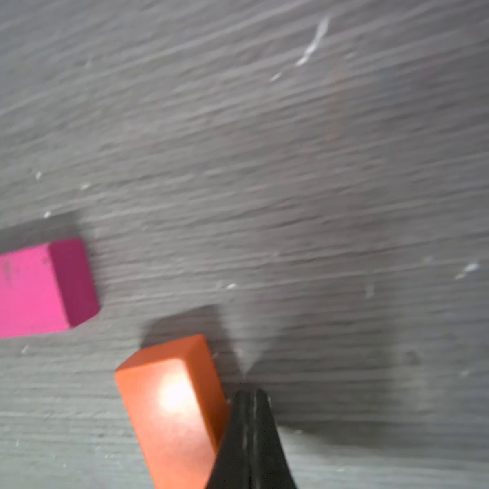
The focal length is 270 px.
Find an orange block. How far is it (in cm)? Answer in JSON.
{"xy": [166, 379], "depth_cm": 8.5}
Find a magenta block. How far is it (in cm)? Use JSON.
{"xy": [21, 292], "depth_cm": 9.5}
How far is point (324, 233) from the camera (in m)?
0.08
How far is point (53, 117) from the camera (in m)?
0.10
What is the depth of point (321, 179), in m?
0.08
